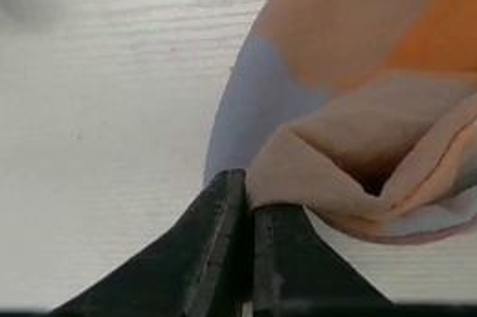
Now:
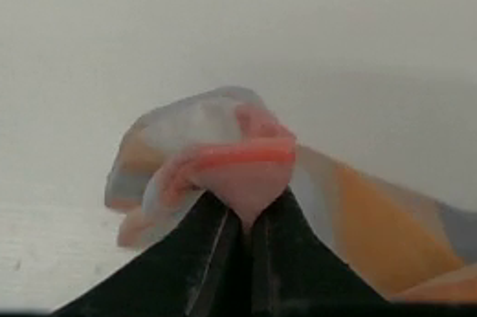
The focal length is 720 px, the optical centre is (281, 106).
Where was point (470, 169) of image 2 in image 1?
out of view
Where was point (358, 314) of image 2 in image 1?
on the gripper
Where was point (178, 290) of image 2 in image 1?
on the gripper
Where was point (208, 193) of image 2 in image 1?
on the gripper
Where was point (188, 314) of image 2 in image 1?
on the gripper
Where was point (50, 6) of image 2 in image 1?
out of view
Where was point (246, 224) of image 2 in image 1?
on the gripper
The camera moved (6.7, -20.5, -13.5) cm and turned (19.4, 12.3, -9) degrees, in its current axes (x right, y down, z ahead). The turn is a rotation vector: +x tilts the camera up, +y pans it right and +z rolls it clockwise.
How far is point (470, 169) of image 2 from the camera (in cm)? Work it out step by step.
Same point in image 1: out of view, so can't triangulate
Depth by eye ≈ 53.1 cm
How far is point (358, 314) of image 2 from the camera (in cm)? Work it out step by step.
Same point in image 1: it moves with the camera, so can't triangulate
Depth by eye ≈ 3.5 cm
